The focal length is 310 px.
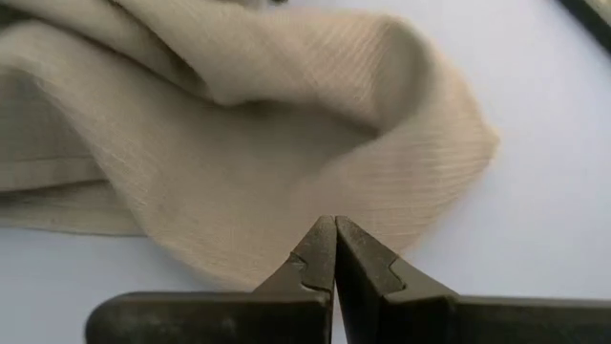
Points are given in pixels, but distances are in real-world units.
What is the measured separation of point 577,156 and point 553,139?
0.021 metres

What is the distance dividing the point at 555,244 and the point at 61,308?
27.6cm

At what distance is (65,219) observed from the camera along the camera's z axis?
0.491 ft

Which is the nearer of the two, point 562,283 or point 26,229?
point 26,229

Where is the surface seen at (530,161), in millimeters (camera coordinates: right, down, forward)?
(165, -8, 226)

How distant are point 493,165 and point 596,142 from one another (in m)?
0.110

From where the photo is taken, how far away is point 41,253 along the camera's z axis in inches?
5.57

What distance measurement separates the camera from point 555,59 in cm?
29.2

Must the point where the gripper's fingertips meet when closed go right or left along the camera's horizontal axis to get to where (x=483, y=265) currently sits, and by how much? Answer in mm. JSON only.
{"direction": "right", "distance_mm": 94}

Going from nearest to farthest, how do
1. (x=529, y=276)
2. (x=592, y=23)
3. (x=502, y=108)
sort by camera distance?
(x=529, y=276) < (x=502, y=108) < (x=592, y=23)

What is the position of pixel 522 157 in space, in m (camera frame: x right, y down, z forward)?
(0.159, -0.012, 0.227)

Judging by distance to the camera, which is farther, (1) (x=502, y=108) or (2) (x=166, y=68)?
(1) (x=502, y=108)

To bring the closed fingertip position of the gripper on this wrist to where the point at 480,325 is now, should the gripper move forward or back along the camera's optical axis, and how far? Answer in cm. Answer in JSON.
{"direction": "back", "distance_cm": 7.3}

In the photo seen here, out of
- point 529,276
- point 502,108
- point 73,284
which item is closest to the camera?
point 73,284

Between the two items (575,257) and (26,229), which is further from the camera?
(575,257)

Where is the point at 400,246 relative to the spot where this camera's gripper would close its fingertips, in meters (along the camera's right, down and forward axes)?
(0.038, 0.019, 0.052)

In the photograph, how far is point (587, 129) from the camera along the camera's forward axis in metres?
0.255

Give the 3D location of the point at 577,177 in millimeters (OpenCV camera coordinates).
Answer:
(201, 3, 228)

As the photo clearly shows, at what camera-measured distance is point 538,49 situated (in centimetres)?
29.4

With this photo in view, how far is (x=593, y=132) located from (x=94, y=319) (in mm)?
345

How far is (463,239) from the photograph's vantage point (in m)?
0.187

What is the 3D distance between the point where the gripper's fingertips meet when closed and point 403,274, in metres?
0.045

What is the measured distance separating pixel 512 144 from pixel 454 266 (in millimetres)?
115

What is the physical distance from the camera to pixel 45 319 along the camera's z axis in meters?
0.132

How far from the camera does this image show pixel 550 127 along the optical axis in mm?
248

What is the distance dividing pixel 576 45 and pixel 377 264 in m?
0.381

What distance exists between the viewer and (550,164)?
0.229m
